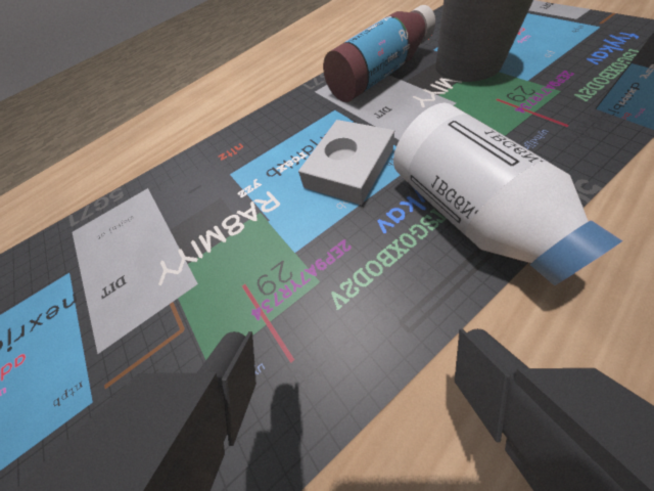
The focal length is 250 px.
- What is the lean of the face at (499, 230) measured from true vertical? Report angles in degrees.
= 17
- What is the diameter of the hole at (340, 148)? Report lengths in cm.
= 2.5
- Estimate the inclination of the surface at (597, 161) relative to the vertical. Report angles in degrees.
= 90
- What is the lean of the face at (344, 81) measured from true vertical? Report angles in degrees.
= 0
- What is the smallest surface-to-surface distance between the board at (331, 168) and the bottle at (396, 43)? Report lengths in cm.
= 4.3
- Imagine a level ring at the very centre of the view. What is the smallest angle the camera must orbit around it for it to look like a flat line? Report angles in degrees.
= 58
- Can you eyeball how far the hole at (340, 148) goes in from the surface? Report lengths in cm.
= 1.0
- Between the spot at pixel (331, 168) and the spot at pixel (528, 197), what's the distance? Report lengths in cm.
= 11.5
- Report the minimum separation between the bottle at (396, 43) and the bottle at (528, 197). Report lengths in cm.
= 9.9
